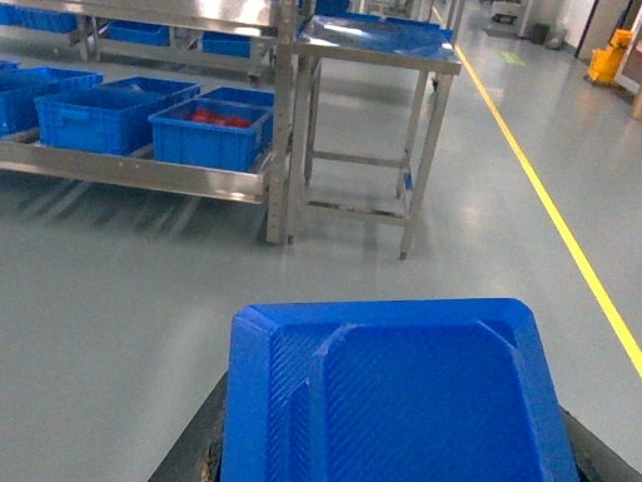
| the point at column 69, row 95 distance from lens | 1.9 metres |
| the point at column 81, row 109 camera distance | 1.7 metres |
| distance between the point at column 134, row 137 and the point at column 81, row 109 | 0.2 metres |
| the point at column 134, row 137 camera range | 1.9 metres |
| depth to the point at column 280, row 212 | 2.0 metres |
